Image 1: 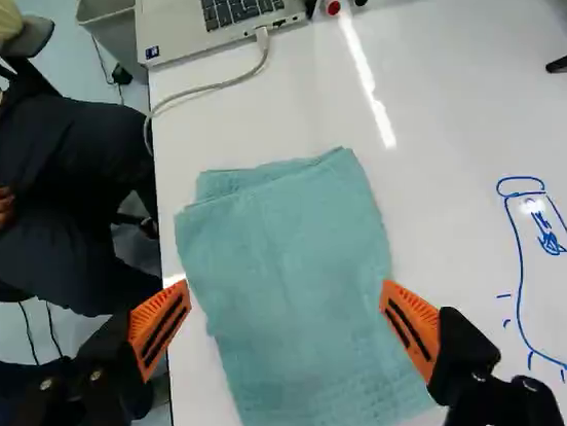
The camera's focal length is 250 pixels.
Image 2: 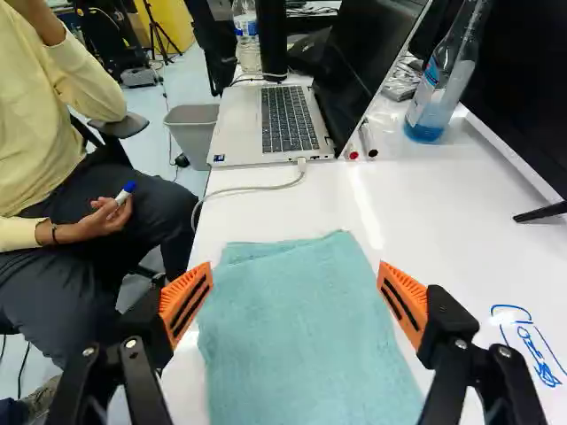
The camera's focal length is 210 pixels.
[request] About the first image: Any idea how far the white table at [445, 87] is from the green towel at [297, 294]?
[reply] 0.272 metres
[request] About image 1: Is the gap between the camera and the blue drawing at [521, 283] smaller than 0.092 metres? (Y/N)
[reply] N
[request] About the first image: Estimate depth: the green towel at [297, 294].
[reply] 0.204 metres
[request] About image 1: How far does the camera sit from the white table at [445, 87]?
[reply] 0.275 metres
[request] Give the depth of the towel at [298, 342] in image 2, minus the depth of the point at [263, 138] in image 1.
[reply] -0.085 metres
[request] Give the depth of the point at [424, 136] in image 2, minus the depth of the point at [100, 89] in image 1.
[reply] -1.046 metres
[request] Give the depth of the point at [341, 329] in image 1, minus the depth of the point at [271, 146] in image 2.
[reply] -0.196 metres
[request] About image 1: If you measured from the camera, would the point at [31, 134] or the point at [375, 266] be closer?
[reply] The point at [375, 266]
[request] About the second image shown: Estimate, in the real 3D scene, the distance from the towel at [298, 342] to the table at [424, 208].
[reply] 0.259 metres
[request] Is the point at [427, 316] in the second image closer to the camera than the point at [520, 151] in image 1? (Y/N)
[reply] Y
